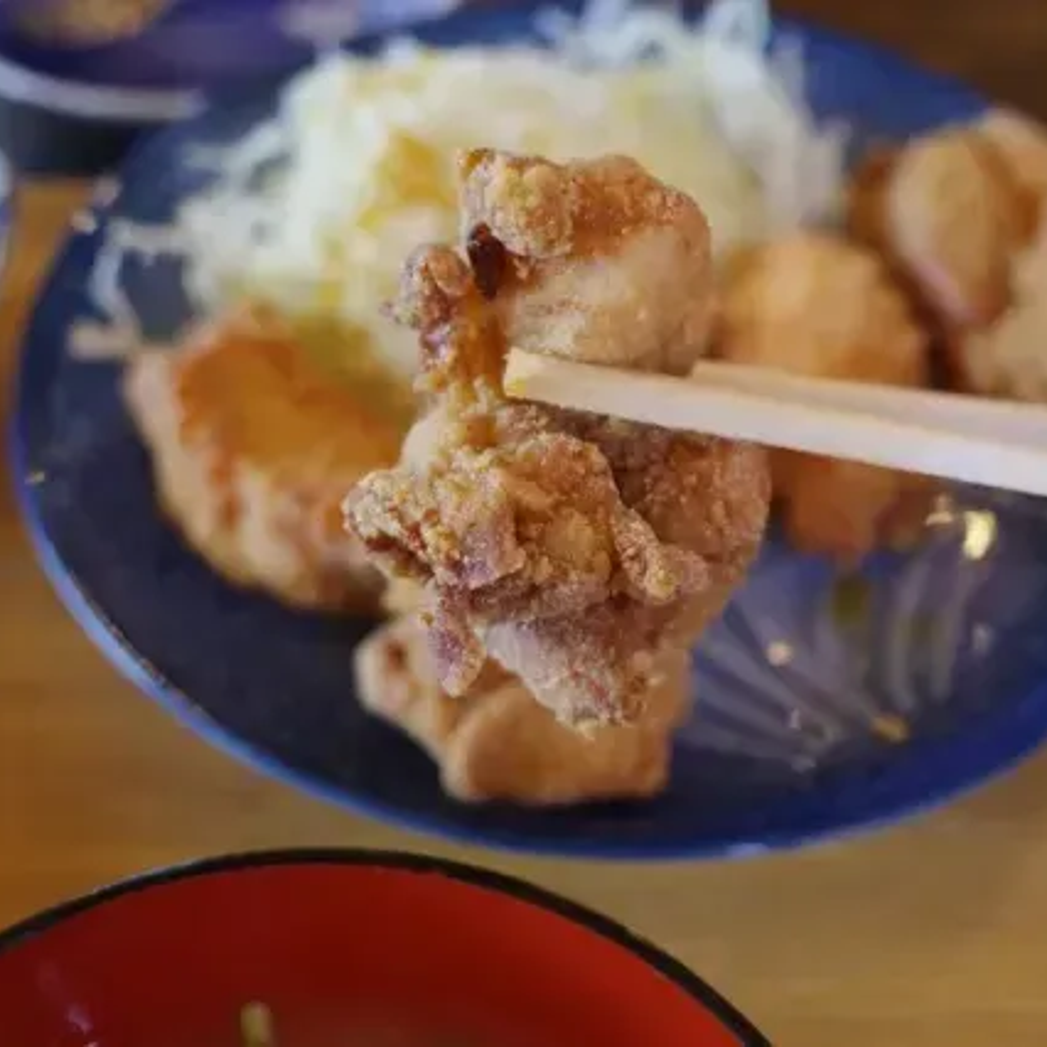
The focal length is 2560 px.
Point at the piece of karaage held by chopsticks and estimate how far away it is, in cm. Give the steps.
Pixel: (544, 475)
Endpoints: (559, 165), (568, 721)
Span in pixels = sqrt((568 - 559)^2 + (721 - 165)^2) = 556 px
Physical span ≈ 7.5 cm
Depth = focal length * physical span / span in pixels = 2560 * 7.5 / 556 = 34.5 cm
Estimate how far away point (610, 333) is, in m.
0.351
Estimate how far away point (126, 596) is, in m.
0.437
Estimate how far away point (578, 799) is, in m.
0.413
